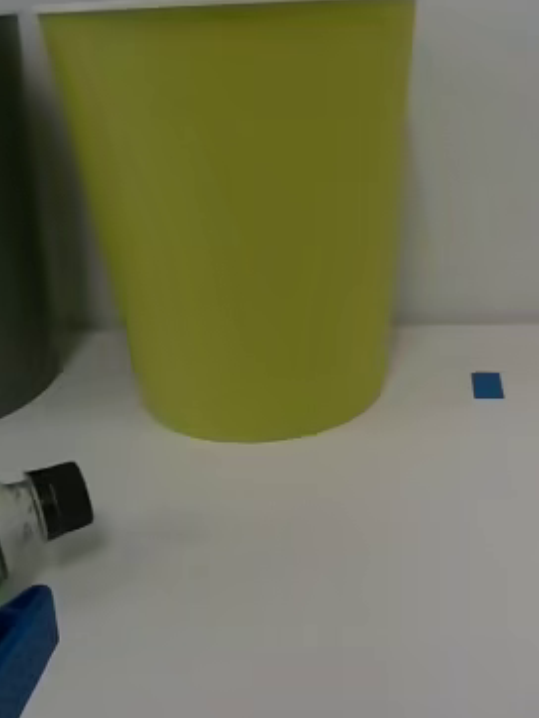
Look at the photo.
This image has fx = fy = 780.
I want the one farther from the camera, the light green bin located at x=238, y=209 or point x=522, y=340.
point x=522, y=340
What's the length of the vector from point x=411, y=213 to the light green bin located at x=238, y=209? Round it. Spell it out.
twenty-one centimetres
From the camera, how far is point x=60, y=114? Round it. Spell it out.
fifty-four centimetres
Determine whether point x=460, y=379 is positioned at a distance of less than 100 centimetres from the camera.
yes
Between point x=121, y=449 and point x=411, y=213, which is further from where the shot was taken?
point x=411, y=213
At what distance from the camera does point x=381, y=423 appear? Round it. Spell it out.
forty-six centimetres
